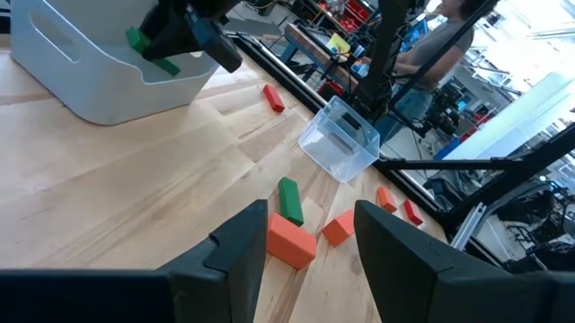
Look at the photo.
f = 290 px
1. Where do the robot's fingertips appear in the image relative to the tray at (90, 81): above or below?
Below.
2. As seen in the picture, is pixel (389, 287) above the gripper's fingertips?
No.
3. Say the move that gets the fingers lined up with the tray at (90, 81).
Left 18.7 centimetres, up 3.8 centimetres.
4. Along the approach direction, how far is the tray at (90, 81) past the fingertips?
16.8 centimetres.
